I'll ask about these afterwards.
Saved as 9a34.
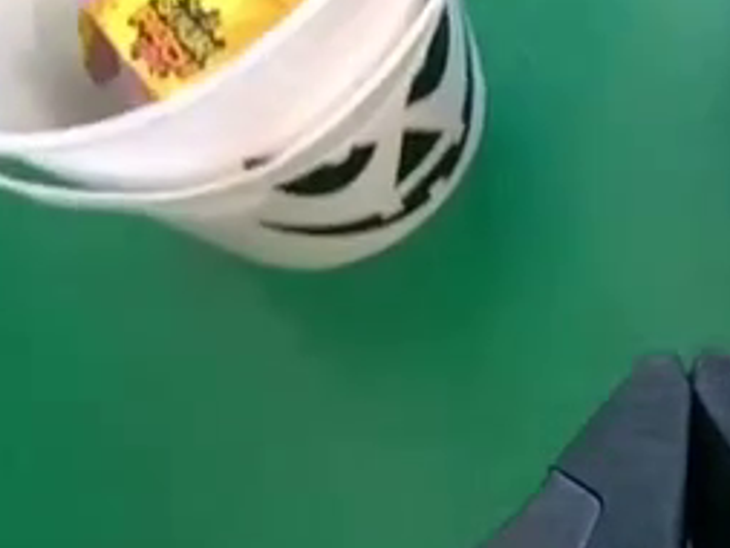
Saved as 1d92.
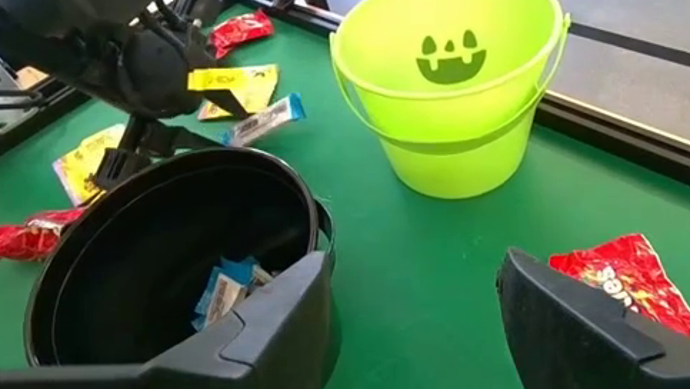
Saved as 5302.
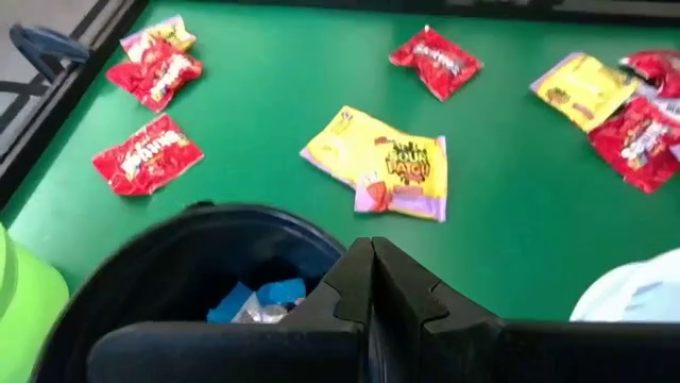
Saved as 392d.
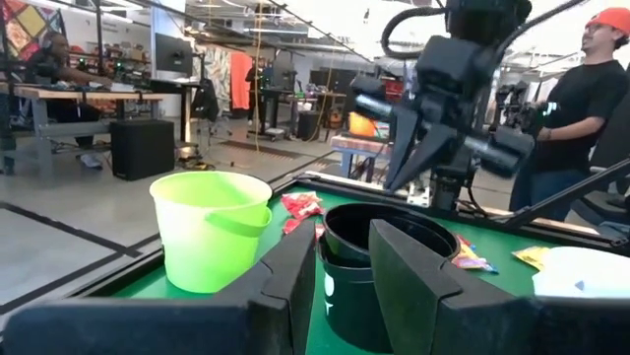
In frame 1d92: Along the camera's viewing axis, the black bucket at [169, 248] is twelve inches out.
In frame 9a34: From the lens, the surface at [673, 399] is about three inches away.
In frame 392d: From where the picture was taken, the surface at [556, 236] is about twenty-five inches away.
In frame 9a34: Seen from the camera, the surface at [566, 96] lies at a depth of twelve inches.
